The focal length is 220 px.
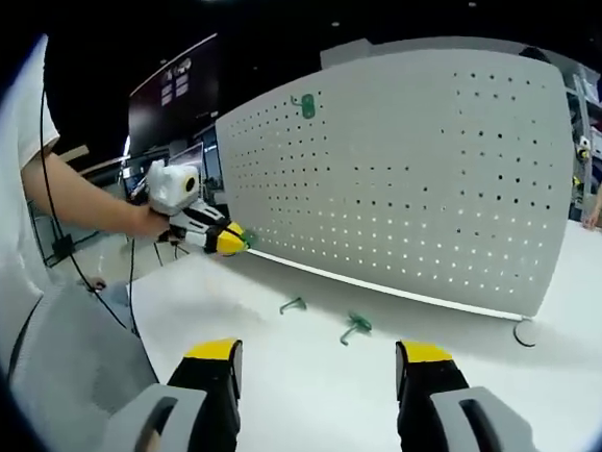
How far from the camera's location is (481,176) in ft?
0.645

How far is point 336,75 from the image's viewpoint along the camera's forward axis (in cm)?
27.7

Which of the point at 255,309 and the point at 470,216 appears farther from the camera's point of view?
the point at 255,309

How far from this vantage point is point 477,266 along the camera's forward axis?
0.227m

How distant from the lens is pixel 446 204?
24.1 cm

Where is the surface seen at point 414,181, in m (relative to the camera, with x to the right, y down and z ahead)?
(0.149, -0.061, 0.262)

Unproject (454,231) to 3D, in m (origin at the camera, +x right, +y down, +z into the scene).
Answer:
(0.204, 0.005, 0.242)

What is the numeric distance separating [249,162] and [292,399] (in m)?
0.451

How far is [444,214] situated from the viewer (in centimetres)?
24.6

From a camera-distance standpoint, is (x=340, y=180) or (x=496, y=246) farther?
(x=340, y=180)

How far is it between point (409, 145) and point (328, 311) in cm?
27.0

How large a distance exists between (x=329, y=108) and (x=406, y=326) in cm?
34.3

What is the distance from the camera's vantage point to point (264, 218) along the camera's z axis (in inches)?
19.71

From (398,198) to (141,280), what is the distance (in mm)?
668

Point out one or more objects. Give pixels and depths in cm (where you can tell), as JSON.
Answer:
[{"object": "black ring", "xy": [524, 334]}, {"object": "white pegboard", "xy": [417, 160], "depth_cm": 25.0}]

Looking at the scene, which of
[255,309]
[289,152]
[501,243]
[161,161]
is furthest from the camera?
[289,152]

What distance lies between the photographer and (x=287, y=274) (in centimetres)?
45.2

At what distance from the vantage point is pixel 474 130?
0.185 metres
